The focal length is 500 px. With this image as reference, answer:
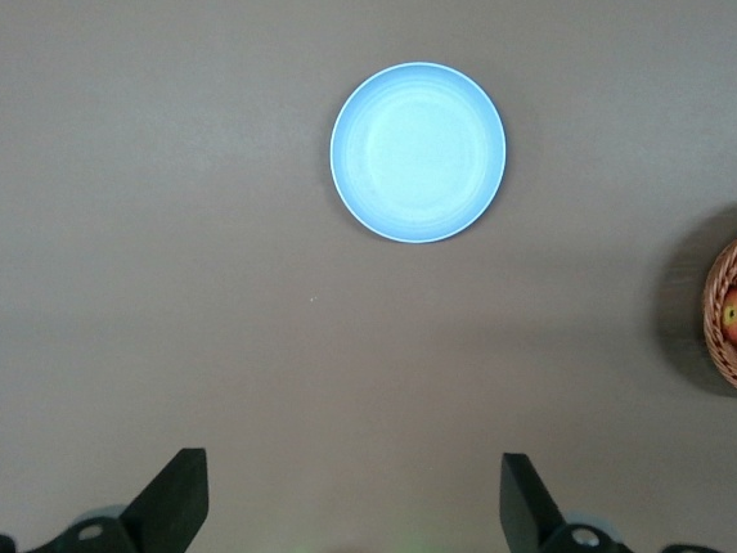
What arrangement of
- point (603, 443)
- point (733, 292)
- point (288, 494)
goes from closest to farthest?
point (733, 292), point (603, 443), point (288, 494)

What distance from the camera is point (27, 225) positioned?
2.127 ft

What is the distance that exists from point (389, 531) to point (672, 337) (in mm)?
460

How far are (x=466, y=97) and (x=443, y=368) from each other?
1.081 ft

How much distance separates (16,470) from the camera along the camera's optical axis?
71.6 centimetres

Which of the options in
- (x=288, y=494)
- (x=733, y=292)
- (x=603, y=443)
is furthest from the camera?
(x=288, y=494)

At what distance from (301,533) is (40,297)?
477mm

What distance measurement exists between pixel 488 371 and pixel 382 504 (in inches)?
9.53

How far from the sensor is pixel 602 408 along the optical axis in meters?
0.630

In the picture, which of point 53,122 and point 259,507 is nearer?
point 53,122

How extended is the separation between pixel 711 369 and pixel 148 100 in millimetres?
772

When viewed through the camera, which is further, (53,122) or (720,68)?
(53,122)

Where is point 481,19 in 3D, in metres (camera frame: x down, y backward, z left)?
(-0.288, -0.561, -0.127)

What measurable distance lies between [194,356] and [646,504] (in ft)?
2.100

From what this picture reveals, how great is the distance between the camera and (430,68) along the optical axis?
557 mm

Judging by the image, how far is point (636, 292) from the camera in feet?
1.972

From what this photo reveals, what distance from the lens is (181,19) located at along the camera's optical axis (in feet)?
1.931

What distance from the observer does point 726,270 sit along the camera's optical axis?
1.721 ft

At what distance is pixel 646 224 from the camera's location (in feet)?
1.921

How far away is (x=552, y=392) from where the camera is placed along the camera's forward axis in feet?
2.073

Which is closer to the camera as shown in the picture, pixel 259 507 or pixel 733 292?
pixel 733 292

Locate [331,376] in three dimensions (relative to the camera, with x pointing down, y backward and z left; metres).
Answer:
(0.131, -0.652, 0.049)

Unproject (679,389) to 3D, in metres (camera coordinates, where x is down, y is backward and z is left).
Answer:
(0.145, -0.618, -0.400)
